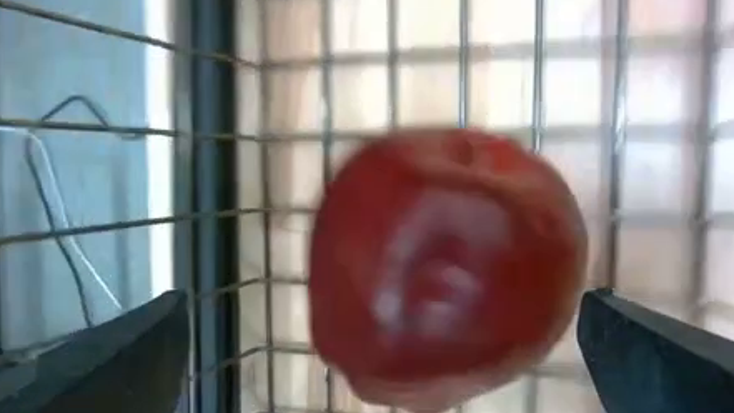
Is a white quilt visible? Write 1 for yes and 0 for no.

0

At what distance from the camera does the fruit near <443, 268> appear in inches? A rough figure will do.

About 5 inches.

